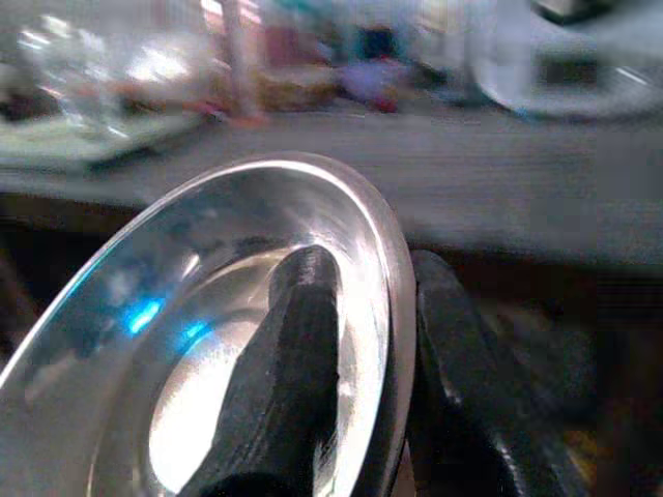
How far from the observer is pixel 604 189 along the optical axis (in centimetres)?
38.2

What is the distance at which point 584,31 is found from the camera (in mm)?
590

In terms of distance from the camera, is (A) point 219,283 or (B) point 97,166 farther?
(B) point 97,166

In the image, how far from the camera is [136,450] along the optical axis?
0.150 metres

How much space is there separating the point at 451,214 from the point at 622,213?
13.6 centimetres

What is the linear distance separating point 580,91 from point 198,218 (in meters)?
0.603

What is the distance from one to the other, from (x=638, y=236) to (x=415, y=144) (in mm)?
298

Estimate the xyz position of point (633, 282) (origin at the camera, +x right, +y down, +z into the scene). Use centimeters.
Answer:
(21.1, 2.7, 28.8)

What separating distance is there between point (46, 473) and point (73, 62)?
63.4 cm

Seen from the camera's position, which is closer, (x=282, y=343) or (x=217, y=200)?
(x=282, y=343)

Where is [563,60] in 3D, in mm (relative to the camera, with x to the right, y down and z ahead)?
(333, -262, 594)

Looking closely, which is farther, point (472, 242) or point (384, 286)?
point (472, 242)

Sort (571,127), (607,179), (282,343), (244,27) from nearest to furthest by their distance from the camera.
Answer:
(282,343), (607,179), (571,127), (244,27)

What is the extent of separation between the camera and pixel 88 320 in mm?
172

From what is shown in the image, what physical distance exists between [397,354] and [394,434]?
0.013m

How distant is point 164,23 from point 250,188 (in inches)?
37.07

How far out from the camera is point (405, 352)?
0.072 meters

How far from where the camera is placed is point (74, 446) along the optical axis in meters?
0.151

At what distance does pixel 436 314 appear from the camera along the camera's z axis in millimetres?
69

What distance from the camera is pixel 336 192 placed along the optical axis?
0.120 m

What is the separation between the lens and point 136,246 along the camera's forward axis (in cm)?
17.9

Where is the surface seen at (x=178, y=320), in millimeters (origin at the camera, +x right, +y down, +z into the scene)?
(-63, 32, 172)

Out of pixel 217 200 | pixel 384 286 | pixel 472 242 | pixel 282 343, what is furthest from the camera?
pixel 472 242
